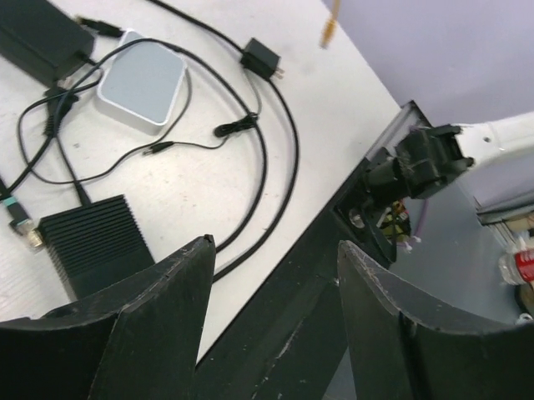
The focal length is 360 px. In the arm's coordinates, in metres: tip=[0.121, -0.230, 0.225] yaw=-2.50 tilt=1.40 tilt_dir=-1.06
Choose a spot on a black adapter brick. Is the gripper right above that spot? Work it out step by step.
Black adapter brick: pixel (24, 28)
Spot straight below the gripper: (126, 315)
Offset right in the picture ≈ -0.138 m
Offset up in the picture ≈ 0.214 m
Picture right, in the arm's axes = (cos(yaw), sin(yaw)) = (cos(-2.50), sin(-2.50)) = (-0.801, -0.598)
Picture up, in the arm's axes = (-sin(yaw), cos(yaw)) = (0.598, -0.801)
Move = offset right · picture right + offset up · picture up = -0.138 · (-0.801, -0.598) + 0.214 · (0.598, -0.801) = (0.239, -0.089) m
Target = tip + move = (0.121, -0.230) + (0.239, -0.089) = (0.360, -0.319) m
Length of the move = √(0.239² + (-0.089)²) = 0.255 m
Lined up (within 0.02 m)? 0.255 ≥ 0.02, so no
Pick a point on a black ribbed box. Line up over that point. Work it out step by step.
Black ribbed box: pixel (95, 245)
Spot straight below the gripper: (126, 315)
Offset right in the picture ≈ -0.040 m
Offset up in the picture ≈ 0.046 m
Picture right, in the arm's axes = (cos(yaw), sin(yaw)) = (cos(-2.50), sin(-2.50)) = (-0.801, -0.598)
Picture up, in the arm's axes = (-sin(yaw), cos(yaw)) = (0.598, -0.801)
Move = offset right · picture right + offset up · picture up = -0.040 · (-0.801, -0.598) + 0.046 · (0.598, -0.801) = (0.060, -0.013) m
Target = tip + move = (0.121, -0.230) + (0.060, -0.013) = (0.181, -0.243) m
Length of the move = √(0.060² + (-0.013)²) = 0.061 m
Lined up before moving (within 0.02 m)? 0.061 ≥ 0.02, so no
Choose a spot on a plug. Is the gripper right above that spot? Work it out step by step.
Plug: pixel (260, 58)
Spot straight below the gripper: (126, 315)
Offset right in the picture ≈ 0.095 m
Offset up in the picture ≈ 0.342 m
Picture right, in the arm's axes = (cos(yaw), sin(yaw)) = (cos(-2.50), sin(-2.50)) = (-0.801, -0.598)
Picture up, in the arm's axes = (-sin(yaw), cos(yaw)) = (0.598, -0.801)
Move = offset right · picture right + offset up · picture up = 0.095 · (-0.801, -0.598) + 0.342 · (0.598, -0.801) = (0.128, -0.331) m
Target = tip + move = (0.121, -0.230) + (0.128, -0.331) = (0.249, -0.561) m
Length of the move = √(0.128² + (-0.331)²) = 0.355 m
Lined up (within 0.02 m)? 0.355 ≥ 0.02, so no
